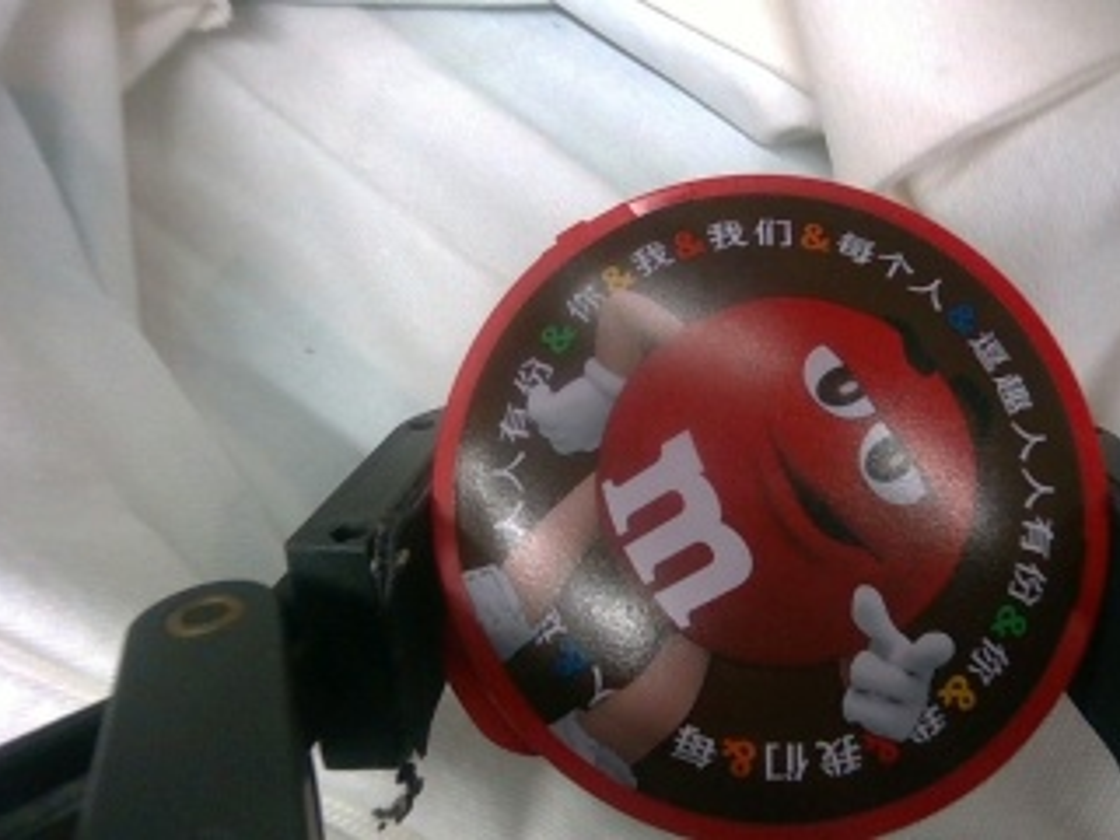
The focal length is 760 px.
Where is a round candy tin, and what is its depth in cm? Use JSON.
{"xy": [771, 523], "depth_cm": 7.7}
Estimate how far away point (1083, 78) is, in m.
0.122
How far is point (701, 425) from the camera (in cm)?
7.9
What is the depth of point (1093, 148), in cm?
11.7
